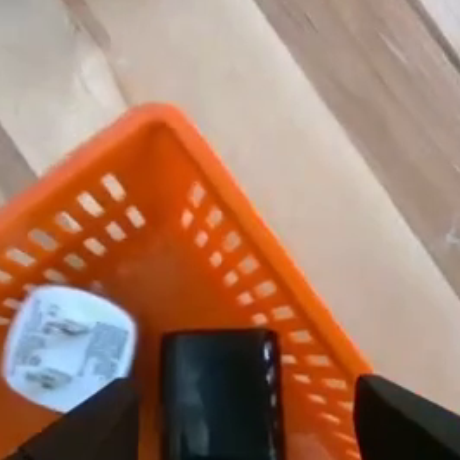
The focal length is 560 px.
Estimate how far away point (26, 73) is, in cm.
17.9
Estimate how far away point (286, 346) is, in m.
0.15
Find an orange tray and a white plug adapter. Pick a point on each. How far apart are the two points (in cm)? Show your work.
Orange tray: at (134, 225), depth: about 16.3 cm
White plug adapter: at (73, 332), depth: about 14.0 cm
Difference in the image plane: about 3.2 cm
Depth difference = 16.3 - 14.0 = 2.3 cm
Straight-line distance = sqrt(difference in the image plane^2 + depth difference^2) = sqrt(3.2^2 + 2.3^2) = 3.9 cm
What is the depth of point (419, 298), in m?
0.18
